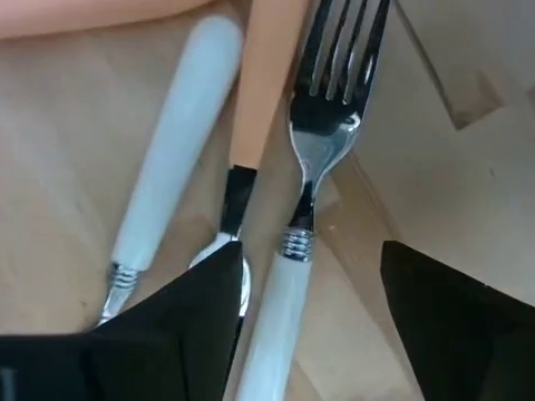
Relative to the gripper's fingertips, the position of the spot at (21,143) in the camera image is higher.
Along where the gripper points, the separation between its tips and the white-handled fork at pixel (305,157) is 0.021 meters.
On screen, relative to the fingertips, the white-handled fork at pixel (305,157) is higher.
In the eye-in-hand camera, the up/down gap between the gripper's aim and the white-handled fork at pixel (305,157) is 0.026 meters up.
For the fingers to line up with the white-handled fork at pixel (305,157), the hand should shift 0.004 meters left.
